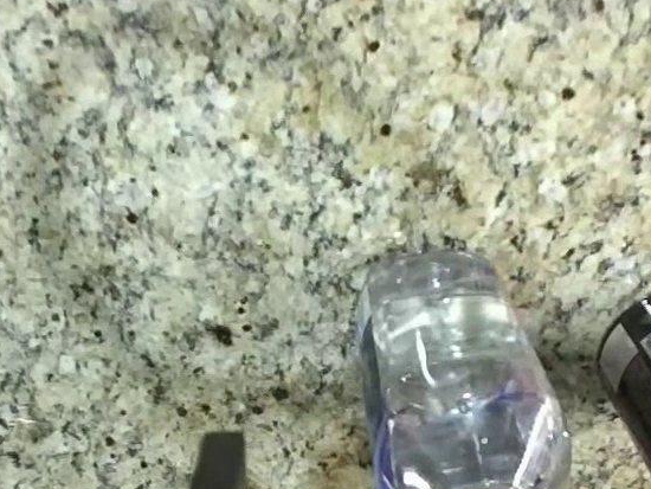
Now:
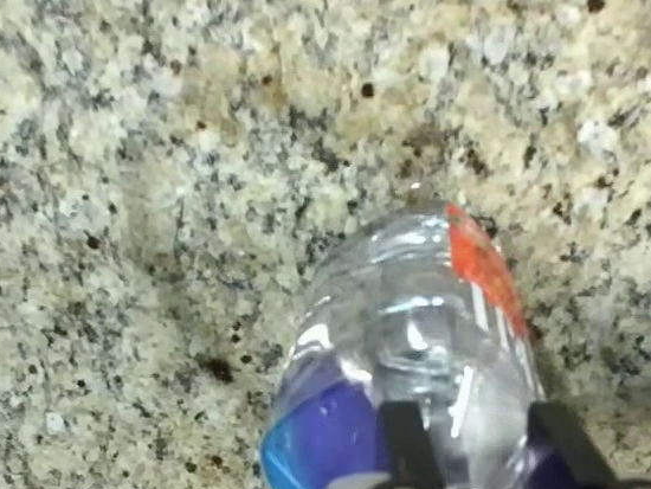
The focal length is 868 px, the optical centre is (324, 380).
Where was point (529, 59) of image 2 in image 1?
[513, 126]
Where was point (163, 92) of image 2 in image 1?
[218, 105]
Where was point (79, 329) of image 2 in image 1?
[105, 288]
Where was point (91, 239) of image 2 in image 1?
[131, 215]
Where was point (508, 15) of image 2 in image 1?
[503, 91]
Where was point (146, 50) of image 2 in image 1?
[209, 69]
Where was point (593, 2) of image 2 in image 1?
[566, 92]
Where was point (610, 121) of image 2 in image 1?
[563, 180]
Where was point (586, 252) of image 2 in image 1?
[529, 275]
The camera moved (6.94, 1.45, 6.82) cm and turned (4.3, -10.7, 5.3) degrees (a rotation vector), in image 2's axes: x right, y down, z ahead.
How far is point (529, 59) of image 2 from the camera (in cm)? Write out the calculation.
In image 1: (513, 126)
Lens distortion: small
With the camera's turn undone = (513, 126) rotated by (-4.3, 10.7, -5.3) degrees = (663, 158)
Parallax in x = 663 - 529 = 134 px
Pixels from centre = 663 - 324 = 339 px
Depth = (focal length * move right - pixels from centre * move ahead) / parallax = (868 * 6.94 - 339 * 6.82) / 134 = (6023.92 - 2311.98) / 134 = 3711.94 / 134 = 27.7 cm
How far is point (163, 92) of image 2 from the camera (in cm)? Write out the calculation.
In image 1: (218, 105)
Lens distortion: small
With the camera's turn undone = (218, 105) rotated by (-4.3, 10.7, -5.3) degrees = (360, 180)
Parallax in x = 360 - 163 = 197 px
Pixels from centre = 360 - 324 = 36 px
Depth = (focal length * move right - pixels from centre * move ahead) / parallax = (868 * 6.94 - 36 * 6.82) / 197 = (6023.92 - 245.52) / 197 = 5778.4 / 197 = 29.3 cm
